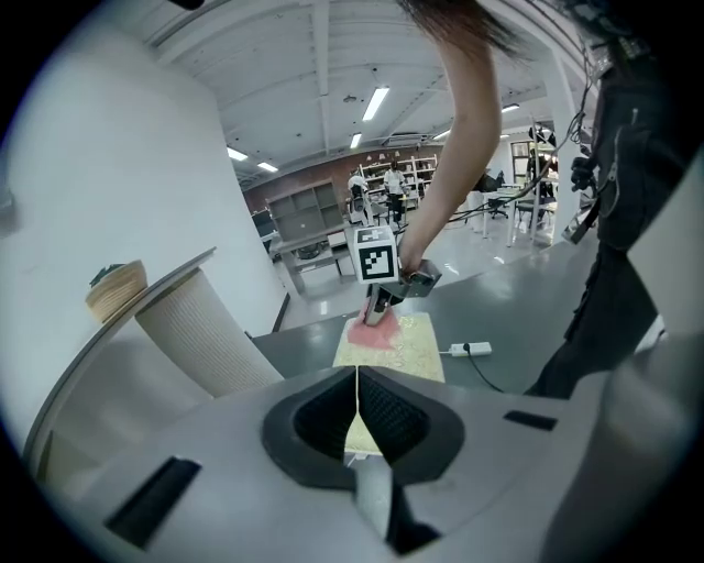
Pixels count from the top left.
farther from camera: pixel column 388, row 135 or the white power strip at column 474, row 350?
pixel column 388, row 135
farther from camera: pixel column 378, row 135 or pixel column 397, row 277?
pixel column 378, row 135
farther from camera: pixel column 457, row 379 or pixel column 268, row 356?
pixel column 268, row 356
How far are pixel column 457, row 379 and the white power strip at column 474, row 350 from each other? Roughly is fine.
0.2 meters
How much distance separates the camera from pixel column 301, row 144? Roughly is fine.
3.7 meters
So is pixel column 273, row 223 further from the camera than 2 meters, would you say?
yes
